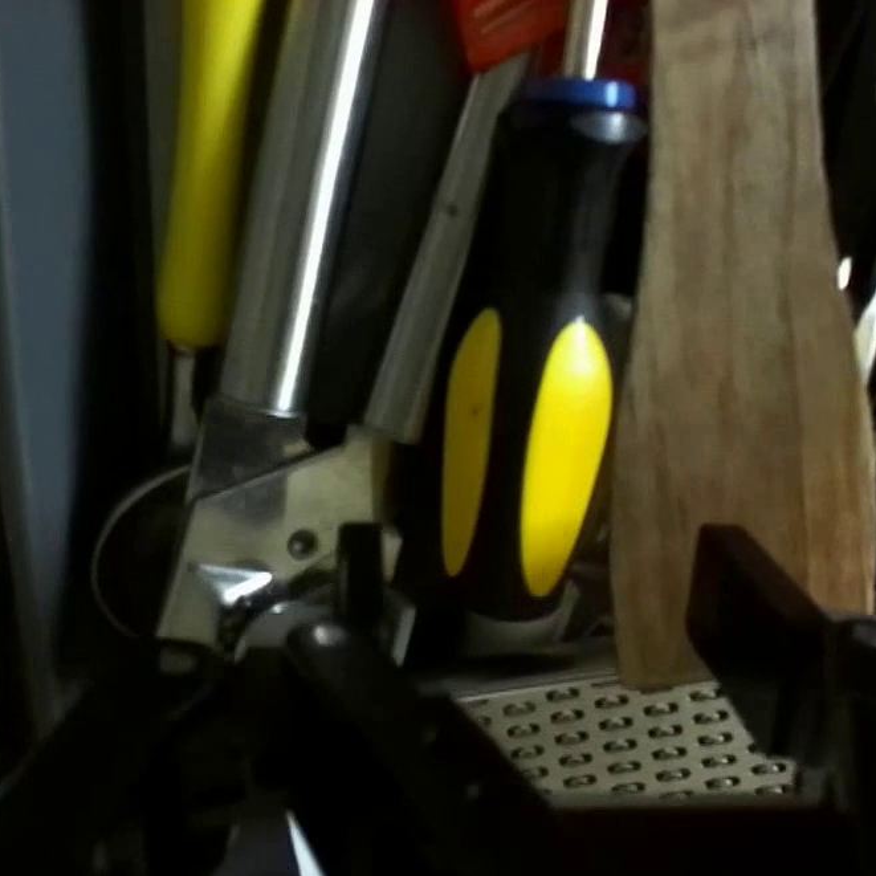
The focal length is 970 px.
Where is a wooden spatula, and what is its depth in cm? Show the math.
Pixel: (736, 333)
Edge pixels: (632, 343), (852, 343)
Span in pixels = 852 - 632 = 220 px
True span: about 3.8 cm
Distance = focal length * true span / span in pixels = 970 * 3.8 / 220 = 16.8 cm
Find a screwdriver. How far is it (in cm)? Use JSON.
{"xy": [566, 443], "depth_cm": 16.7}
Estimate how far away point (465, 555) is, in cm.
17.8
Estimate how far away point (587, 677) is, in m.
0.204
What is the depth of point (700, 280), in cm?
16.7
